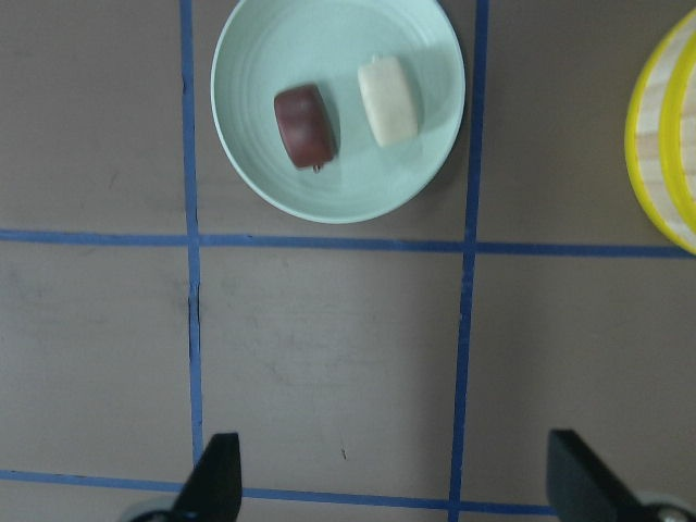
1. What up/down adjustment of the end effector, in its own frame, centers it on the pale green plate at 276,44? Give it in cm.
up: 20.8
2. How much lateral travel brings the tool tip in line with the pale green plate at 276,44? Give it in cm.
left: 7.3
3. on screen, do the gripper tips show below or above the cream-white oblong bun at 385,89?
below
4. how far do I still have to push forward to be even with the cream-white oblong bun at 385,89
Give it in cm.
24.3
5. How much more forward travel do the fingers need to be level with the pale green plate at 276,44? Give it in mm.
270
